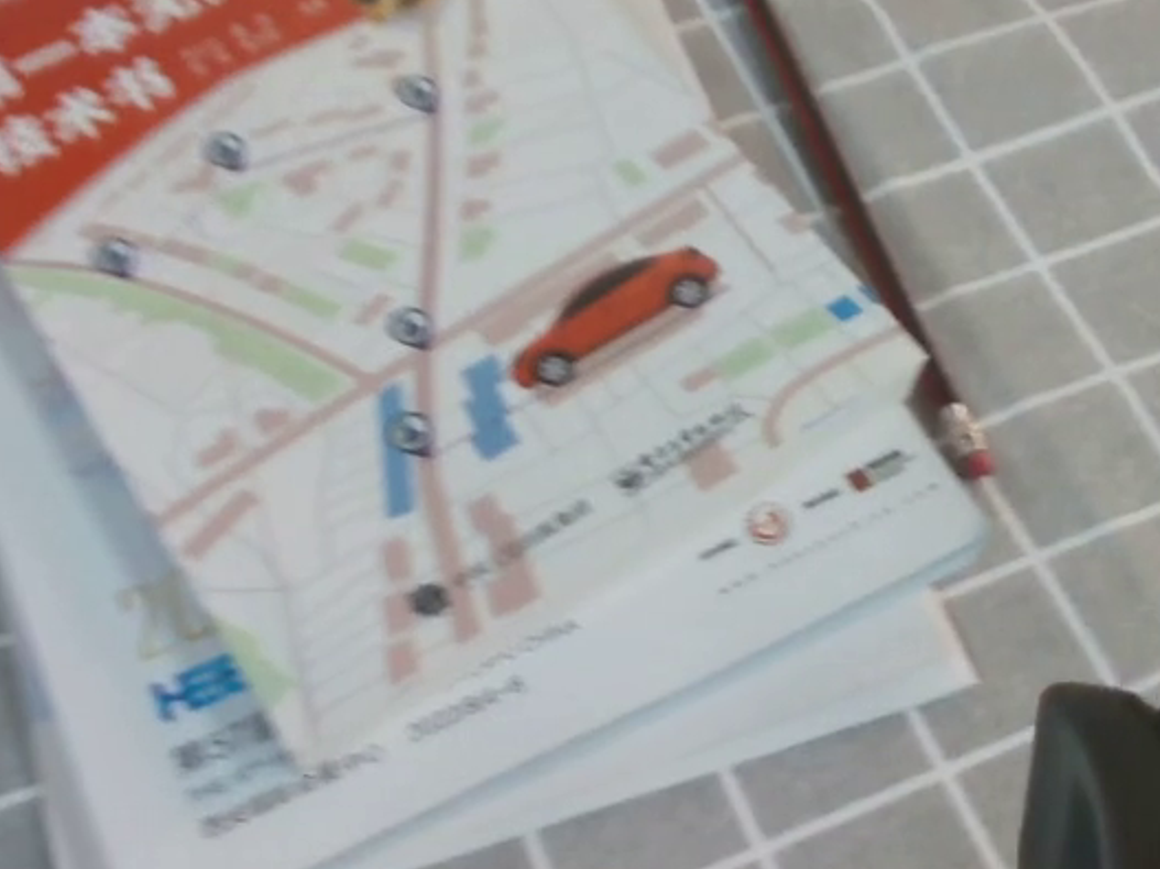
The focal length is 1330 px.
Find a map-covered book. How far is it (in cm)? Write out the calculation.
Position in the image: (423, 311)
Endpoints: (73, 390), (727, 140)
Span in the image = √((727 - 73)² + (390 - 140)²) = 700 px
Actual span ≈ 17.4 cm
Distance = focal length · actual span / span in the image = 1330 · 17.4 / 700 = 33.1 cm
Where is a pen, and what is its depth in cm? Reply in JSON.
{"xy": [962, 438], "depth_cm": 34.6}
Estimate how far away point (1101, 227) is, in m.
0.38
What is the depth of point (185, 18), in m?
0.36
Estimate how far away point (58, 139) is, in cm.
34.7
